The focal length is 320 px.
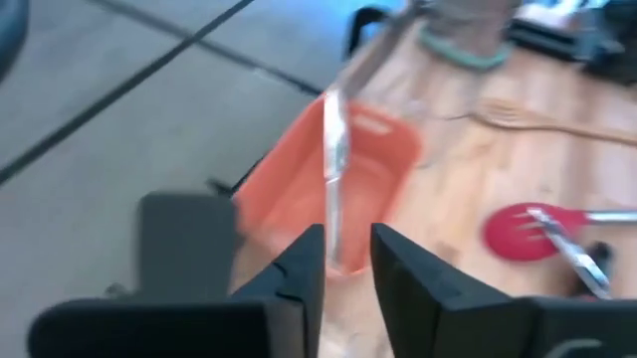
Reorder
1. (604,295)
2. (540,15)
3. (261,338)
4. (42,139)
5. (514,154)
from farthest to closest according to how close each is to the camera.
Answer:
(42,139), (540,15), (514,154), (604,295), (261,338)

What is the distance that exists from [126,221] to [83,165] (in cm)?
39.5

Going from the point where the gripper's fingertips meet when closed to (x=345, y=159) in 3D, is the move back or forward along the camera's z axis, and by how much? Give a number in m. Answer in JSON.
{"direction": "forward", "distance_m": 0.273}

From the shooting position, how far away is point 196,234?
0.787 feet

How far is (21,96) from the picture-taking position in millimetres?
1656

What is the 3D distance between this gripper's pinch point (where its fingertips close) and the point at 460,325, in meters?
0.060

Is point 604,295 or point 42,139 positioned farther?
point 42,139

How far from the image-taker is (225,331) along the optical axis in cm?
3.5

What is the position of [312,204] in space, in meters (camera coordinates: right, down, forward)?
(-0.011, 0.027, 0.398)

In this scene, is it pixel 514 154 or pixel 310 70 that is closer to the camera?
pixel 514 154

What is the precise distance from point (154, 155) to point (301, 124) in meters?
1.347

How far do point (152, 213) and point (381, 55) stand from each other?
0.481m

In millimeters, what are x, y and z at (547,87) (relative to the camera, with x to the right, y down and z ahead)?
(393, -164, 551)

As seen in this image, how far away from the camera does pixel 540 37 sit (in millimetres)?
608

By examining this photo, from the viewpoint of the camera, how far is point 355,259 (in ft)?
1.191

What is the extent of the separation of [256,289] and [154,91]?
1.943 metres

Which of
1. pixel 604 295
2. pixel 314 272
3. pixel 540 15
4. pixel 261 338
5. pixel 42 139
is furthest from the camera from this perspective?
pixel 42 139

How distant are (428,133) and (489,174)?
0.333 feet

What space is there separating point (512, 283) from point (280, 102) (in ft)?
4.989

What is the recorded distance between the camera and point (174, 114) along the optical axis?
1.638m

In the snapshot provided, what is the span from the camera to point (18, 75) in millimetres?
1740

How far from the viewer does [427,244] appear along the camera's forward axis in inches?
14.99

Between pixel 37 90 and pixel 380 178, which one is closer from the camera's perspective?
pixel 380 178

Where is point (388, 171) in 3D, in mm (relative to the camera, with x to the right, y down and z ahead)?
(88, -14, 420)

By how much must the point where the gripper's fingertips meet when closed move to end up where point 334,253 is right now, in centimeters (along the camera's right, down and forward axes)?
(0.6, 6.1, 25.6)

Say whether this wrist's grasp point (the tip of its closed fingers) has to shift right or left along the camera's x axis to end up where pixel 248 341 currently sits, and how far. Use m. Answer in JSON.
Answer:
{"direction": "left", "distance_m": 0.018}

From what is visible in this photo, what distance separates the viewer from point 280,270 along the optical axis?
71 millimetres
